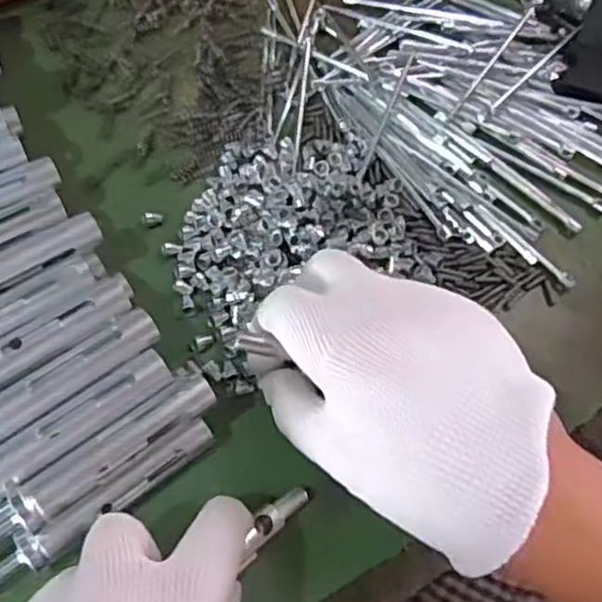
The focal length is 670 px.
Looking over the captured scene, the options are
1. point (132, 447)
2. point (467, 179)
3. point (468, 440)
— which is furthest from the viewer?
point (467, 179)

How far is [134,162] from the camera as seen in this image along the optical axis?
34.3 centimetres

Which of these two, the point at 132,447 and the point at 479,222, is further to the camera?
the point at 479,222

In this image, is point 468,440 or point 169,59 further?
point 169,59

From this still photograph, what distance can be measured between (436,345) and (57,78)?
25.4cm

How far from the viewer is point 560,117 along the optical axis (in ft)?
1.242

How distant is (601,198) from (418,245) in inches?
4.07

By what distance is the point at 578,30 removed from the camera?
38.6 cm

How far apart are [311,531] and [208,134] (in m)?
0.203

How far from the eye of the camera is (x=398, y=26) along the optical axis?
385 mm

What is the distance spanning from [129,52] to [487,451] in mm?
279

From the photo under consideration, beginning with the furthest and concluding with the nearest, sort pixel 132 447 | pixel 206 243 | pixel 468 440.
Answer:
pixel 206 243, pixel 132 447, pixel 468 440

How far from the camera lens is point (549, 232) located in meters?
0.356

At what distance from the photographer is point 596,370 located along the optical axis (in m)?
0.336

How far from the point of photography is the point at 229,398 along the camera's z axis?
0.304 metres

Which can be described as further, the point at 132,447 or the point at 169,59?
the point at 169,59

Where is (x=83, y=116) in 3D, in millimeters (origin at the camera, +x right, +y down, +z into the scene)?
(-117, -99, 348)

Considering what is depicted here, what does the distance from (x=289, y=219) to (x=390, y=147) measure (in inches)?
2.75

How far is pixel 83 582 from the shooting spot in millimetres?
214

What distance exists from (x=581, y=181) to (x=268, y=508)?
0.235m

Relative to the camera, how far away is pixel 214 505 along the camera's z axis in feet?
0.838

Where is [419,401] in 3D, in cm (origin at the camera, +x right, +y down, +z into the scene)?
(3.8, 3.3, 22.5)

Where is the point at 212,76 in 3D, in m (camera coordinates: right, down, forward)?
(-0.049, -0.123, 0.363)
